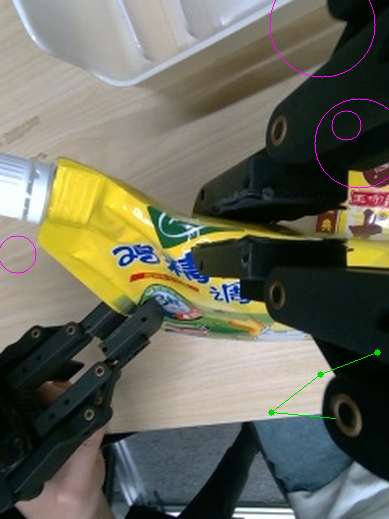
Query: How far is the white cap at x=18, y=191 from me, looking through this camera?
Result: ~8.8 cm
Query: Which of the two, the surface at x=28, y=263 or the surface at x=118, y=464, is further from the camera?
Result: the surface at x=118, y=464
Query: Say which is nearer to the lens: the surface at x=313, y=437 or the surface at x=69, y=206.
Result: the surface at x=69, y=206
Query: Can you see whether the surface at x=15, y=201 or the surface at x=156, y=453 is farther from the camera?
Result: the surface at x=156, y=453
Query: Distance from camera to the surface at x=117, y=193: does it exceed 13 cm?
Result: no
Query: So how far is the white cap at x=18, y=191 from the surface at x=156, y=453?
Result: ~133.5 cm
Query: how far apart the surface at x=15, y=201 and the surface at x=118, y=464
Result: ~145.6 cm
